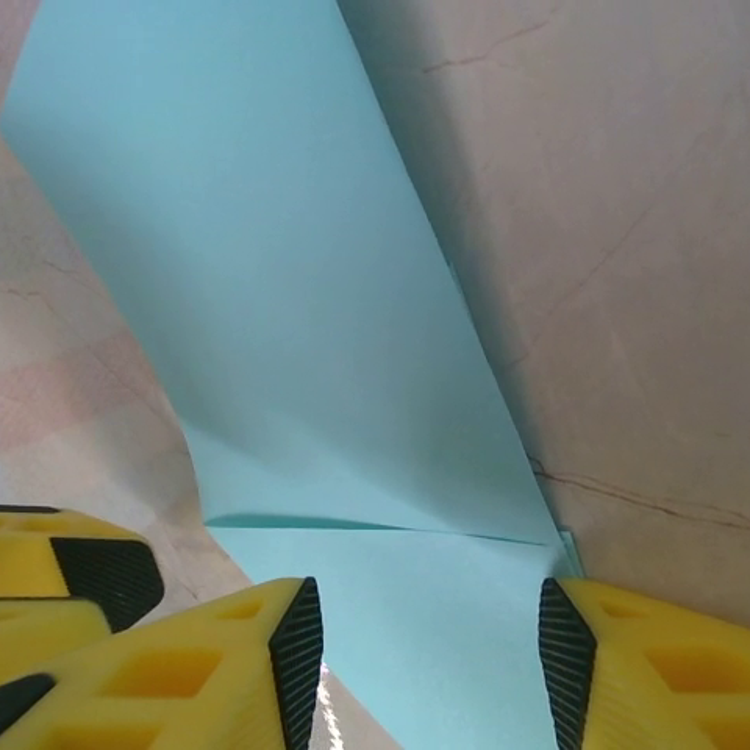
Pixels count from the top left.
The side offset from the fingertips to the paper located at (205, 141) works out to 0.038 m to the left.
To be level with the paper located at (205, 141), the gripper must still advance 0.043 m.
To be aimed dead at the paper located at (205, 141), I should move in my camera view up.
